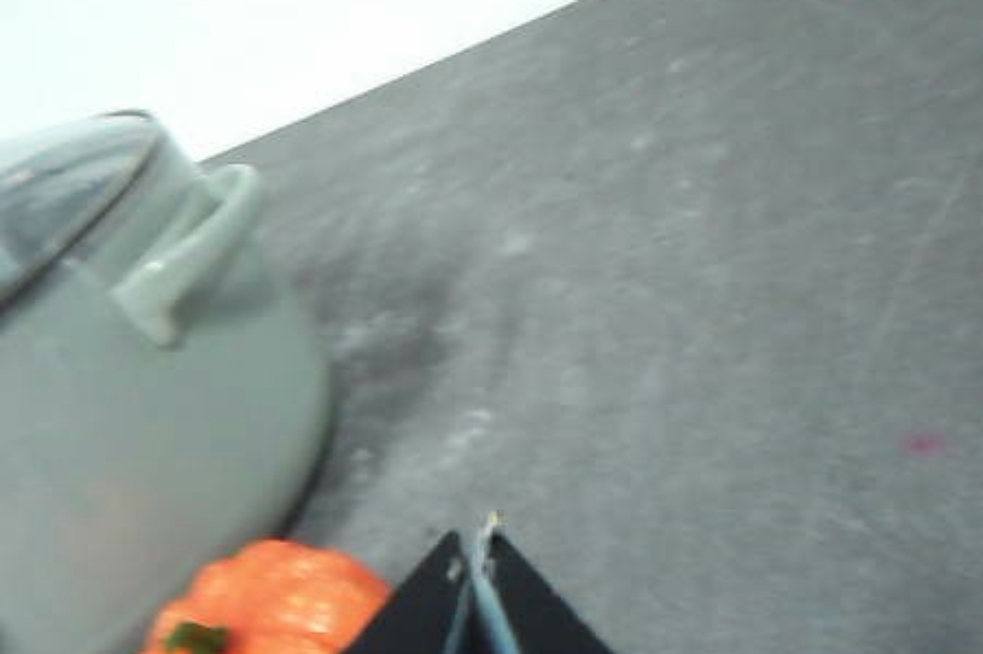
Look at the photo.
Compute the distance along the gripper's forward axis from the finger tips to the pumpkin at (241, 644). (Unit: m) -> 0.102 metres more.
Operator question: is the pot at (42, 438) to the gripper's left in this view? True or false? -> True.
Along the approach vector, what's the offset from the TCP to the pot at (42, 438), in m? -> Looks like 0.152 metres.
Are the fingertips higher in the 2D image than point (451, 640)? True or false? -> True.
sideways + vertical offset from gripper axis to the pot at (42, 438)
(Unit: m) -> Shift 0.128 metres left and 0.054 metres down.
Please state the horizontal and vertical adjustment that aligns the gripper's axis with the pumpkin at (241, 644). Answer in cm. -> Go 6.1 centimetres left and 9.0 centimetres down.
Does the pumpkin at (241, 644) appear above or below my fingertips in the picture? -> The pumpkin at (241, 644) appears below the fingertips in the picture.
